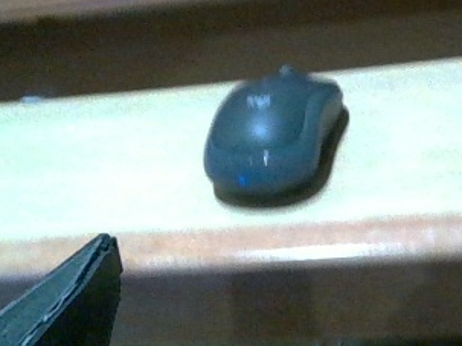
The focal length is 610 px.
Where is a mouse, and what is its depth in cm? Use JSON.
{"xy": [273, 124], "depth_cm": 26.5}
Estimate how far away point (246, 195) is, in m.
0.270
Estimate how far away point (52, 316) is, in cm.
7.8
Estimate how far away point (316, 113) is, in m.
0.279
